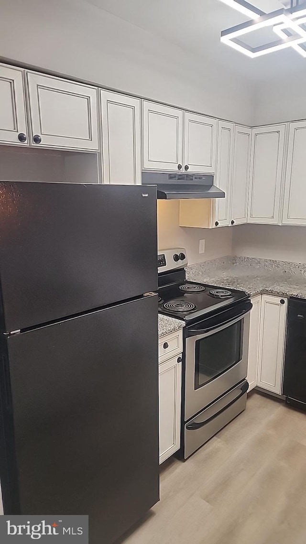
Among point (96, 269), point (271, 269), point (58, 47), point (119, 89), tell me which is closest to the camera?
point (96, 269)

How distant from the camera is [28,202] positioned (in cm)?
117

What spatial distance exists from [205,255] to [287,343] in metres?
1.07

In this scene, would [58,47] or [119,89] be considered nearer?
[58,47]

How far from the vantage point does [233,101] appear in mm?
2857

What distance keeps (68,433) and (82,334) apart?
0.39 m

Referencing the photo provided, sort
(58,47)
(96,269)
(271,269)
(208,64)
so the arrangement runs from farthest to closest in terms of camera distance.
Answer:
(271,269) > (208,64) > (58,47) > (96,269)

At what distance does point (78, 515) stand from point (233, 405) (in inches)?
57.7

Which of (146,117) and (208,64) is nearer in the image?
(146,117)

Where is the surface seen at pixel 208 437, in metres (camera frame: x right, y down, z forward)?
(0.38, 1.14, 2.44)

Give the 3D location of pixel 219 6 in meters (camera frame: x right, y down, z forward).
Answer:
(0.33, -1.33, 1.78)

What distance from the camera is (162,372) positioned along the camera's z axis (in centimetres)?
200

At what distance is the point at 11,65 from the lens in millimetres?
1529

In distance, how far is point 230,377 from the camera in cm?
256

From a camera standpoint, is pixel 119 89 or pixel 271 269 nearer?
pixel 119 89

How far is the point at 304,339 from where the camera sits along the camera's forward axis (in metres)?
2.68

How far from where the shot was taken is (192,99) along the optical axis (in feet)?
7.94

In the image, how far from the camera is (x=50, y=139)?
64.8 inches

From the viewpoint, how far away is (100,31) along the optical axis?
1.81 meters

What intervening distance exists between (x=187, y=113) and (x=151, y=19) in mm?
604

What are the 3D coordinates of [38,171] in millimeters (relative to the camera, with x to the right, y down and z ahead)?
(-631, -552, 1962)

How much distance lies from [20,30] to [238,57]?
157 cm

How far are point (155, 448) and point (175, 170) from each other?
1.66 metres
